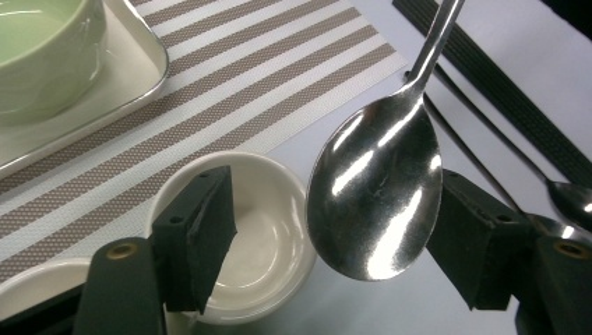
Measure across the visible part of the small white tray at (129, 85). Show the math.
Physical span ≈ 10.6 cm
Opposite edges: (32, 163), (147, 27)
Apparent span = sqrt((147 - 32)^2 + (163 - 27)^2) = 178 px
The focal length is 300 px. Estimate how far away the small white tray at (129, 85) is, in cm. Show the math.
Distance = focal length * physical span / apparent span = 300 * 10.6 / 178 = 17.9 cm
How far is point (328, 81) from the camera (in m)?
0.229
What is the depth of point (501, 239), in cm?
6.8
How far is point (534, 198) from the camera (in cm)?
22.3
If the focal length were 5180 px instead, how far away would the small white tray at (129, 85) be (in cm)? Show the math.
Distance = focal length * physical span / apparent span = 5180 * 10.6 / 178 = 308.5 cm
